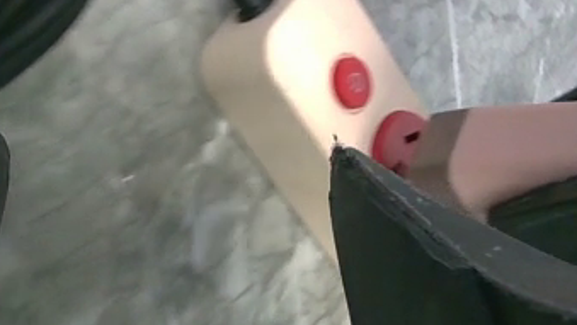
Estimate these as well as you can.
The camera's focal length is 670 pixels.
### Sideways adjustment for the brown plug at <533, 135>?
8.7 centimetres right

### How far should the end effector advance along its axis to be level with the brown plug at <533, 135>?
0.9 centimetres

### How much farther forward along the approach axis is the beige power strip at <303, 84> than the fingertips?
3.2 centimetres

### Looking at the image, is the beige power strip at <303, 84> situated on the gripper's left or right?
right

